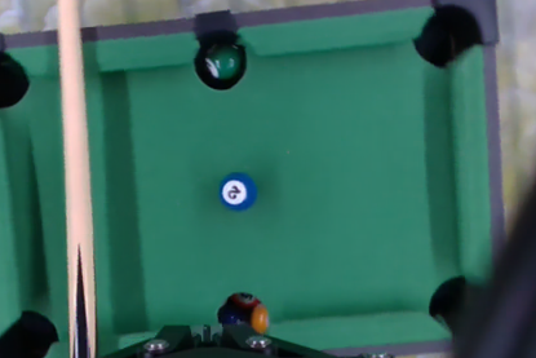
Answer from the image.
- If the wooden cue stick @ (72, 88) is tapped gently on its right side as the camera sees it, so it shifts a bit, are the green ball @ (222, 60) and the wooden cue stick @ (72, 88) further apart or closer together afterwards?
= further apart
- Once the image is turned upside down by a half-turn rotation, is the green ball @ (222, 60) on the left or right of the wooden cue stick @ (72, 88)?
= left
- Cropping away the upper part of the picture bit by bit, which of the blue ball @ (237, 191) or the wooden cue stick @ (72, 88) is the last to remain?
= the blue ball
